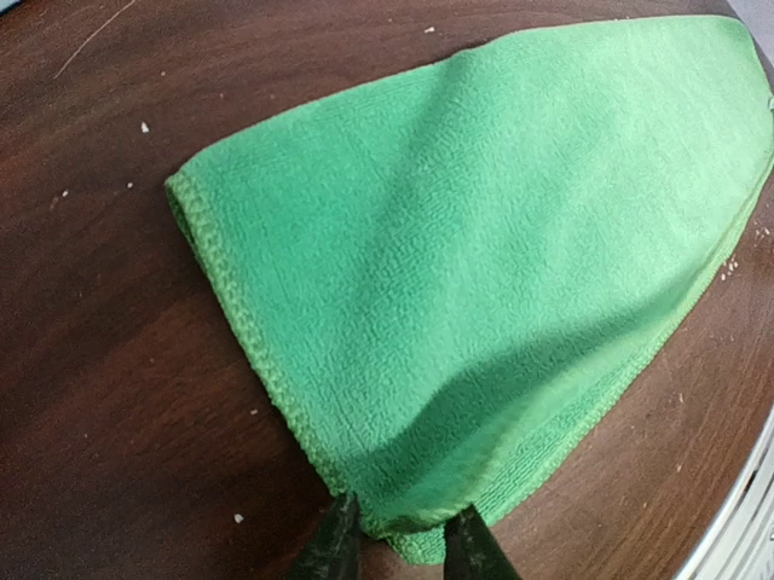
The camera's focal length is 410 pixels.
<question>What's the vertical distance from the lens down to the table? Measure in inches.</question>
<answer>It's 4.6 inches up.</answer>
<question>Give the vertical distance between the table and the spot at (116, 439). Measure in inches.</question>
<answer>Its height is 0.0 inches.</answer>
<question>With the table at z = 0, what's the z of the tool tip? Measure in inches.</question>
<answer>The drop is 0.8 inches.</answer>
